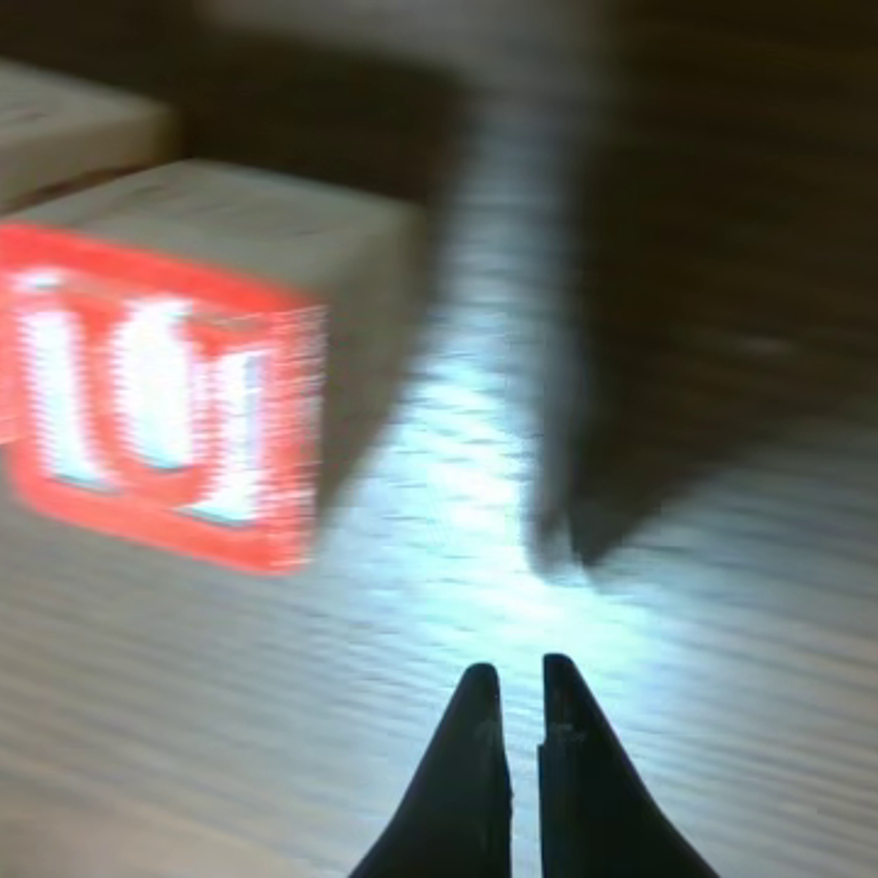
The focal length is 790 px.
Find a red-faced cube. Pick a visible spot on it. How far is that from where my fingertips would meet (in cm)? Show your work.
Where the fingertips would meet: pixel (495, 726), depth ≈ 9.5 cm
Red-faced cube: pixel (208, 281), depth ≈ 6.4 cm
Ahead = object depth - fingertip depth = 6.4 - 9.5 = -3.1 cm
Right of the fingertips ≈ -2.3 cm
Down from the fingertips ≈ -4.7 cm
Straight-line distance = sqrt(ahead^2 + right^2 + down^2) = sqrt((-3.1)^2 + (-2.3)^2 + (-4.7)^2) = 6.1 cm
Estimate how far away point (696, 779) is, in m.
0.12
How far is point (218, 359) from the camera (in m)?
0.07
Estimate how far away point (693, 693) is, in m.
0.11
